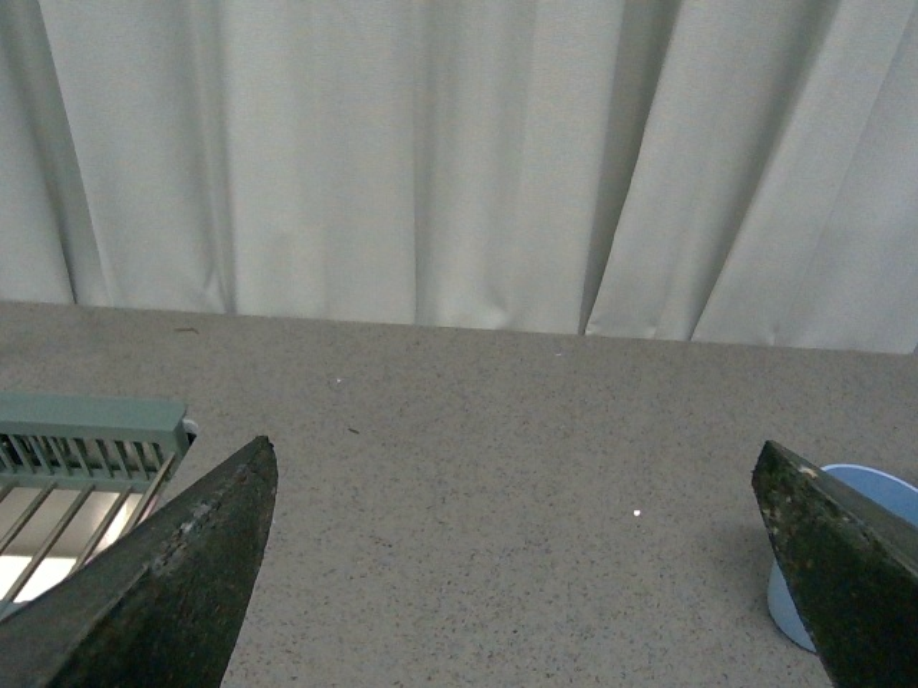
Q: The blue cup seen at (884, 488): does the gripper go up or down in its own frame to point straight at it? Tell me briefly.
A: Move the gripper down.
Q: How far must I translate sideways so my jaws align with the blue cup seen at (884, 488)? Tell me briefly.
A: Looks like 25.4 cm right.
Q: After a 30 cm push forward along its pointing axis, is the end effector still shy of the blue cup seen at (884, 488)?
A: no
